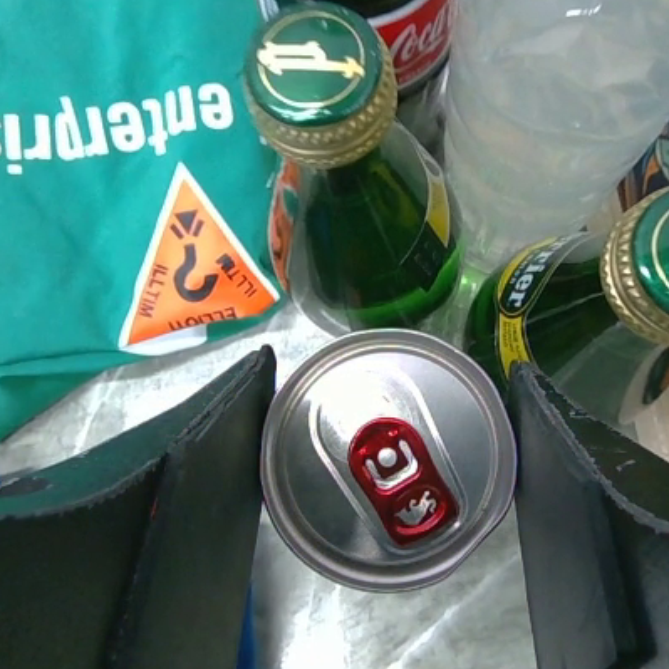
**Question:** From where the camera stands, is the can or the green cloth closer?
A: the can B: the green cloth
**Answer:** A

**Question:** Give me the width of the can, please.
A: 22 millimeters B: 48 millimeters C: 227 millimeters D: 105 millimeters
**Answer:** B

